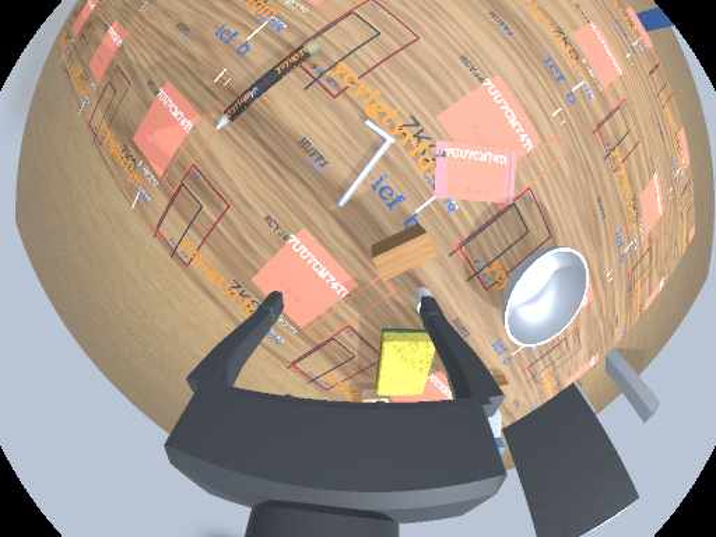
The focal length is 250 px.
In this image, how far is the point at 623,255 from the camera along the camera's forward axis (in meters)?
0.221

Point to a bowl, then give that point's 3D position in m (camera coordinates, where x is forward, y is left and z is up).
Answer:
(544,295), at (0.246, -0.231, -0.034)

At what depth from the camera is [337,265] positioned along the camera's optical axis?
0.245 meters

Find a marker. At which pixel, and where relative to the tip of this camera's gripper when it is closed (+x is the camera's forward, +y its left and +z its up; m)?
(269, 80), offset (-0.016, 0.073, 0.190)

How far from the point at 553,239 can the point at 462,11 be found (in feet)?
0.874

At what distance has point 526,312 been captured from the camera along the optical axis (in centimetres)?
25.4

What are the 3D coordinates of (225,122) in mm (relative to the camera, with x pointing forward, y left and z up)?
(182, 124, 137)

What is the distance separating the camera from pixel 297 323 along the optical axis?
0.276 meters

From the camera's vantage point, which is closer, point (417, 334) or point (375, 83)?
point (375, 83)

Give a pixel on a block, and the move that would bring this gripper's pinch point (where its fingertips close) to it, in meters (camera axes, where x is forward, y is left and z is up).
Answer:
(403, 252), offset (0.020, -0.042, 0.038)

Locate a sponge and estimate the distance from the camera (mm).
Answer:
[403,361], 260 mm

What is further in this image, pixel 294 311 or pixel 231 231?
pixel 294 311

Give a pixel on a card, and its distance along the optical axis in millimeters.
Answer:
(474, 172), 203 millimeters

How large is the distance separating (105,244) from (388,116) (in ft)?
7.616

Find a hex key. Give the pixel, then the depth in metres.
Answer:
[371, 161], 0.200 metres

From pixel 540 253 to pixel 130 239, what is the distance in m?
2.079

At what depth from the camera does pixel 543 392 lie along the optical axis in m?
0.330

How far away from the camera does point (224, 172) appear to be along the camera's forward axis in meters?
0.211

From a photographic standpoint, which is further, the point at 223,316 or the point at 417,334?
the point at 223,316

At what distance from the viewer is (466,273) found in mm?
244

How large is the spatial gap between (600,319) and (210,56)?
0.644 meters

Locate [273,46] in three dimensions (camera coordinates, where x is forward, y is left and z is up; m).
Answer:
(0.159, 0.080, 0.210)

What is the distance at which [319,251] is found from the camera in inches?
9.46
